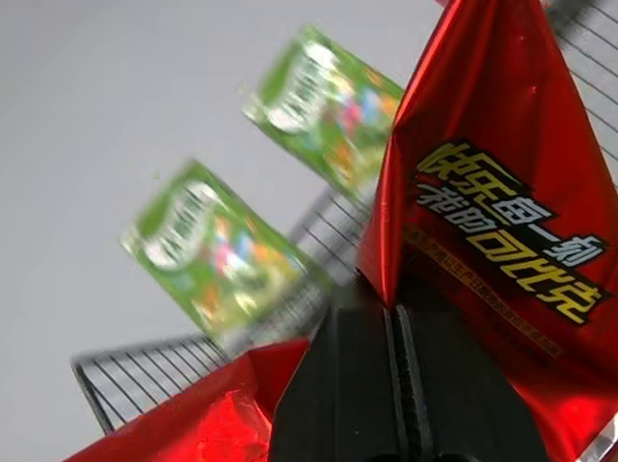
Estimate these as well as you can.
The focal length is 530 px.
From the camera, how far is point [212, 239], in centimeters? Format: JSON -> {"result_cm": 32.7}
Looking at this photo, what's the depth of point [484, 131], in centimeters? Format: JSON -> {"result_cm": 8.3}
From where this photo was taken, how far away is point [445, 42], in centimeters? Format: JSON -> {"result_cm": 7.4}
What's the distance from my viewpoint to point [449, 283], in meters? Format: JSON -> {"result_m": 0.110}
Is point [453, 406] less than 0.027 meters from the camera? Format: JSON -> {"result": false}
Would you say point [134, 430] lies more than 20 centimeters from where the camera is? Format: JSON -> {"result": false}
